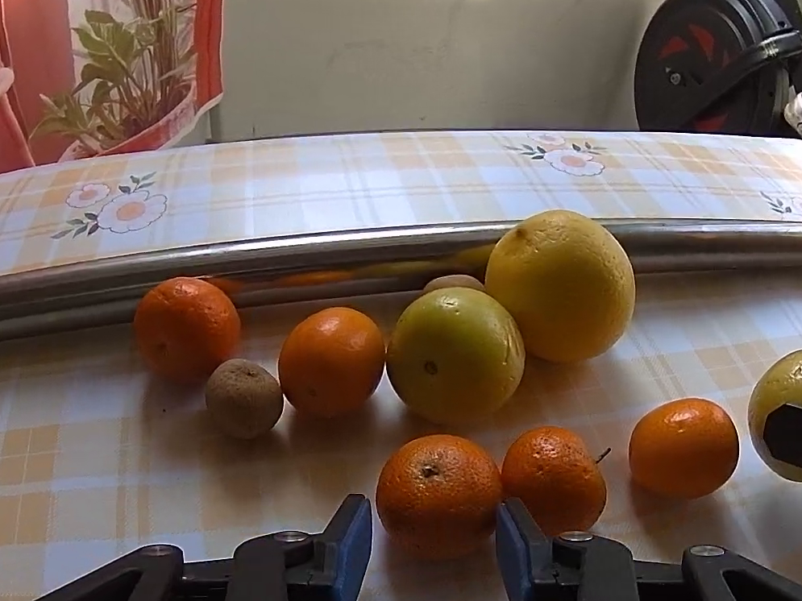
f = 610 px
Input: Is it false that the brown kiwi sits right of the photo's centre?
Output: yes
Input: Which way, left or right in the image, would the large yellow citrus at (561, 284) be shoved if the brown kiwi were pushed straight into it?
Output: right
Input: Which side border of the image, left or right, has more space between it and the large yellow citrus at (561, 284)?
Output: left
